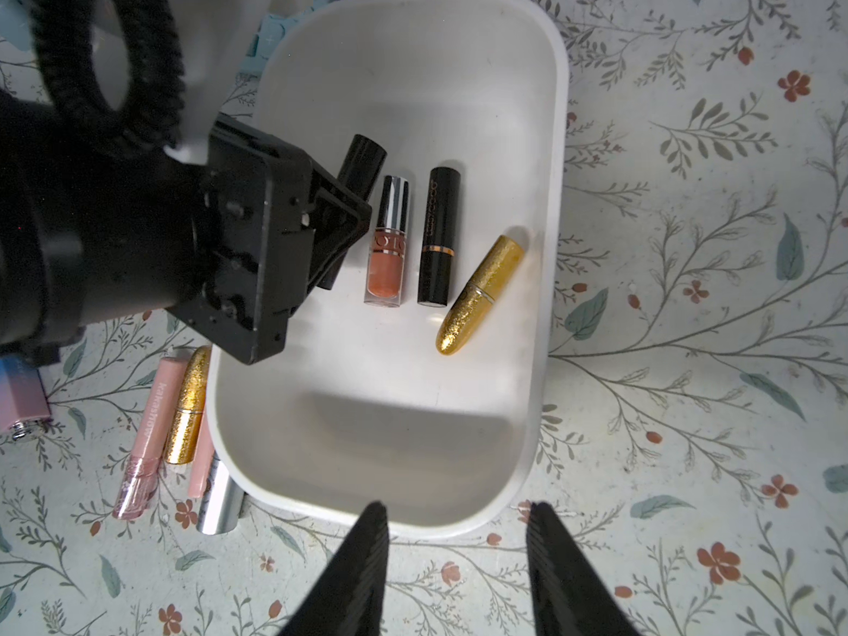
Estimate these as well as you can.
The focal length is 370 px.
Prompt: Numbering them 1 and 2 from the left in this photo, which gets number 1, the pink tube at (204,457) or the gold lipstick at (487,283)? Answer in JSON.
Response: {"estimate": "the pink tube"}

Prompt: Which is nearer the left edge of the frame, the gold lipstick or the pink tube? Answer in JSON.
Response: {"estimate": "the pink tube"}

